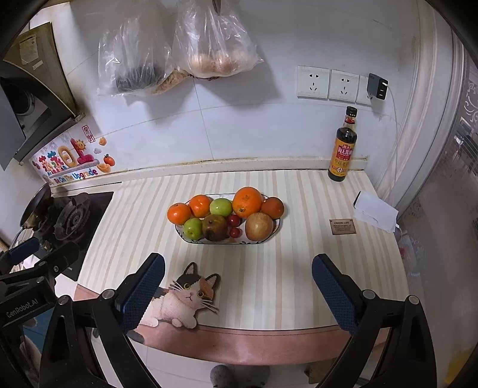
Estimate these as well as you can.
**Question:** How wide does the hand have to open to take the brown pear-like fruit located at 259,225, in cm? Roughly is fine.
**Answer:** Approximately 7 cm.

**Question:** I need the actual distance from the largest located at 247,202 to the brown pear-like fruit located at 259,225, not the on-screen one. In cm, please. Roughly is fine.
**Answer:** Roughly 7 cm in a straight line.

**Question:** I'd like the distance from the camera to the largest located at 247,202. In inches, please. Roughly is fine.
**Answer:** 17 in, roughly.

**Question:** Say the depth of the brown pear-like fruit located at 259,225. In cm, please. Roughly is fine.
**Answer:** Its depth is about 39 cm.

